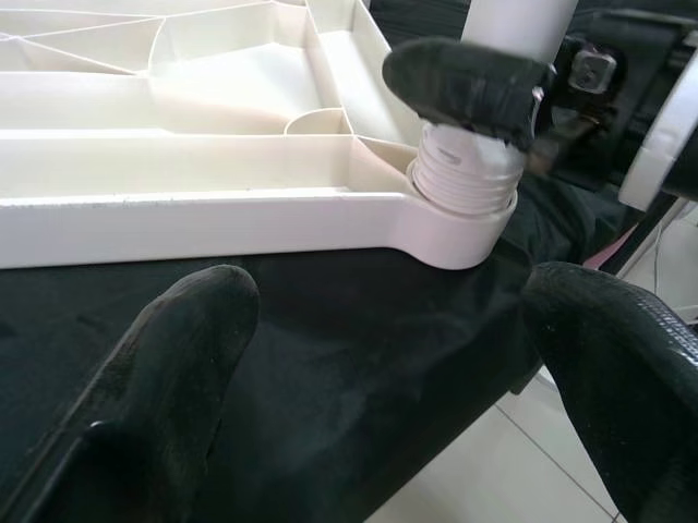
The spot at <474, 371> is how far from the spot at <664, 347>?
(1) 4 cm
(2) 17 cm
(3) 6 cm
(4) 10 cm
4
For the log: distance between the spot at <315, 95> and the spot at <665, 185>?
(1) 10 cm
(2) 20 cm
(3) 7 cm
(4) 14 cm
2
If I'm looking through this camera, how far away is the spot at <561, 306>?
(1) 16 cm
(2) 9 cm
(3) 4 cm
(4) 31 cm
2
What depth does the camera see the spot at <474, 371> at?
(1) 9 cm
(2) 30 cm
(3) 16 cm
3
